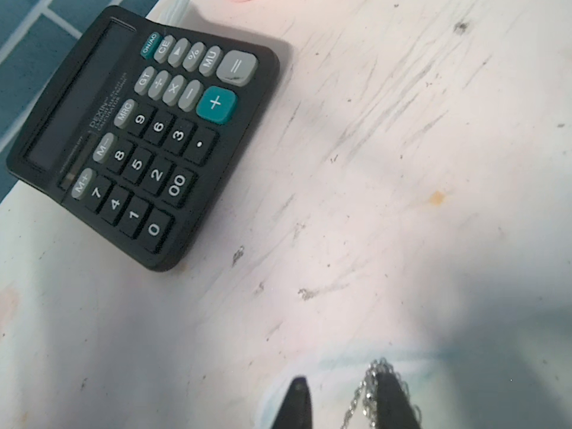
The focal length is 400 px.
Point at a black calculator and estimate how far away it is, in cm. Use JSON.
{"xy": [131, 139], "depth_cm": 22.0}
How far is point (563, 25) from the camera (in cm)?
14.9
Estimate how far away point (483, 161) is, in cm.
14.2
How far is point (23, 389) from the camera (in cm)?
21.5
